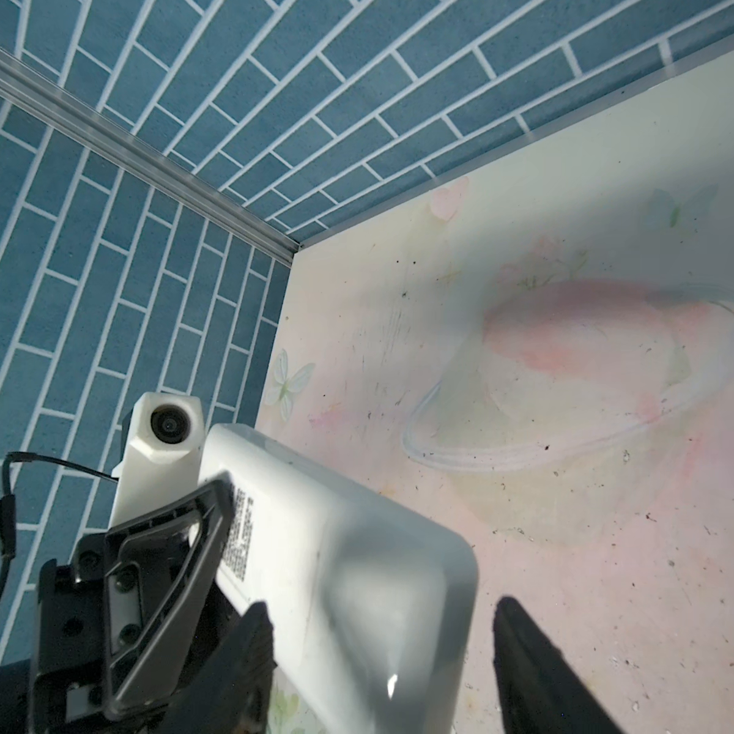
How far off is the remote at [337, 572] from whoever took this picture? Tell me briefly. Close to 3.9 inches.
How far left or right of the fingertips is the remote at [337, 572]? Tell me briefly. 0.3 inches to the left, approximately.
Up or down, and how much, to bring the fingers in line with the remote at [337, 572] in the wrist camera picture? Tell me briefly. Jog 0.2 inches up.
